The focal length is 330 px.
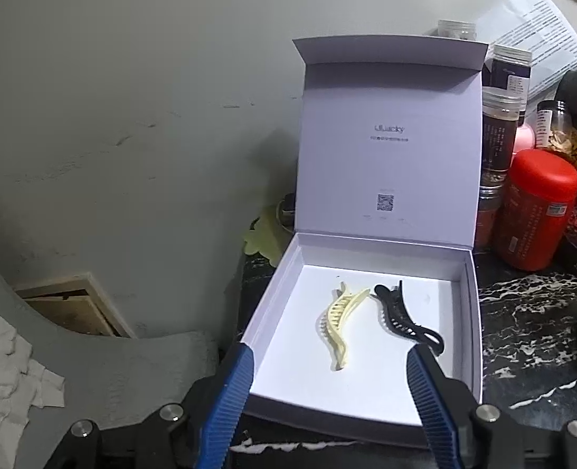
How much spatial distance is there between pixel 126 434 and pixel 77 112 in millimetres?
597

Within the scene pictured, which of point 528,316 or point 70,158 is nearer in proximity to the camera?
point 528,316

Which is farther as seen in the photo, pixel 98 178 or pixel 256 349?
pixel 98 178

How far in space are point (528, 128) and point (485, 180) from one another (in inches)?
5.10

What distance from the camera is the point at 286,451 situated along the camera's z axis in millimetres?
254

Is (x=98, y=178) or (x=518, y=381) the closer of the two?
(x=518, y=381)

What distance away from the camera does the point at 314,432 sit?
265 millimetres

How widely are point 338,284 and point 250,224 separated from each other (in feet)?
0.826

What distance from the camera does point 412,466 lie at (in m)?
0.218

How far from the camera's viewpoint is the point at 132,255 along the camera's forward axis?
0.655 m

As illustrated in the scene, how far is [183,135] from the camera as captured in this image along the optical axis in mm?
507

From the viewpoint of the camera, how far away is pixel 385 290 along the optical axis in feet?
1.199

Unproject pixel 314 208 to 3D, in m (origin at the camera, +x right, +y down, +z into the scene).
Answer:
(0.032, -0.032, 0.407)

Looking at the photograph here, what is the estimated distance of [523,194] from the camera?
32.4 cm

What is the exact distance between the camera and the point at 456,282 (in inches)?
14.73

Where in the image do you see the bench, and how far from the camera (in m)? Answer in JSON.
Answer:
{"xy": [542, 339], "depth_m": 0.281}

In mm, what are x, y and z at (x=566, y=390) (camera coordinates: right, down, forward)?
(295, 165, 222)

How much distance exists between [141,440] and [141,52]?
536 mm
